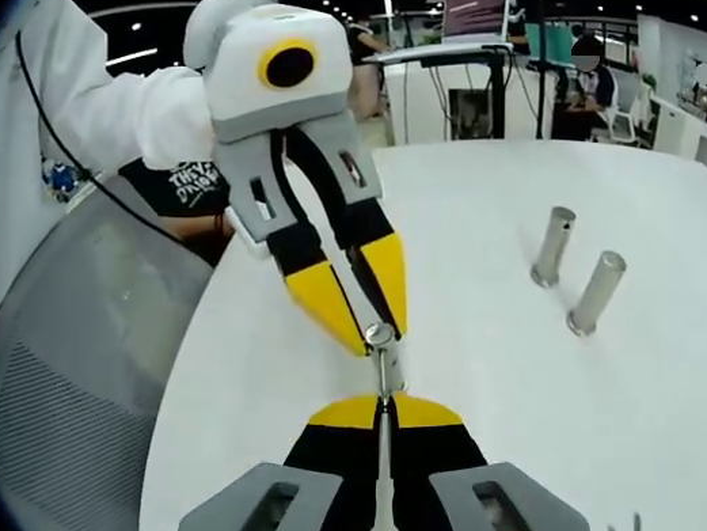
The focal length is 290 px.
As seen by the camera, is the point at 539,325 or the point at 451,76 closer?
the point at 539,325

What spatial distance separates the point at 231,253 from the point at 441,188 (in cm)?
26.8

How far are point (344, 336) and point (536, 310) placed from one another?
154 millimetres

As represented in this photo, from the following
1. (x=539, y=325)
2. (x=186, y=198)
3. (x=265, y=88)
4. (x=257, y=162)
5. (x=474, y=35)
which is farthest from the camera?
(x=186, y=198)

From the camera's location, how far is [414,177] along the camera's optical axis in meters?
0.37

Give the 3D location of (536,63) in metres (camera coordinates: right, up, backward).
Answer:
(1.057, 1.215, -1.122)

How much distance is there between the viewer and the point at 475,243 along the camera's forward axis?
0.822 ft

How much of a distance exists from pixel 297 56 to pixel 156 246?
25.1 centimetres

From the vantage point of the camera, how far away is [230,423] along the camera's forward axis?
16.7cm

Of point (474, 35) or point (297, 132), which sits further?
point (474, 35)

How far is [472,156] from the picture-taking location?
0.39 metres

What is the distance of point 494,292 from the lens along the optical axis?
0.21 meters

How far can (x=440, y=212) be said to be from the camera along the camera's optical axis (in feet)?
0.97

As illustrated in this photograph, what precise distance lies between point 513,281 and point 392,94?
197.6 centimetres

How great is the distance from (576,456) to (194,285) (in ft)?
1.18

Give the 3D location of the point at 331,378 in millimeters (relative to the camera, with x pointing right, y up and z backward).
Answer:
(-15, -76, -183)

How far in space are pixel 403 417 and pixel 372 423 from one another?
0.046ft

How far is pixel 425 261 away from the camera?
0.812ft

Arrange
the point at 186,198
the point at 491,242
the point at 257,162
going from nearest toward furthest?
1. the point at 257,162
2. the point at 491,242
3. the point at 186,198

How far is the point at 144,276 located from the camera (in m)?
0.24

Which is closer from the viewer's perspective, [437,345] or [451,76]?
[437,345]

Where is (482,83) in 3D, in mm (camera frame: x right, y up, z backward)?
(819, 1197, -1464)

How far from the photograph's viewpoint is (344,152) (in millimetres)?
151
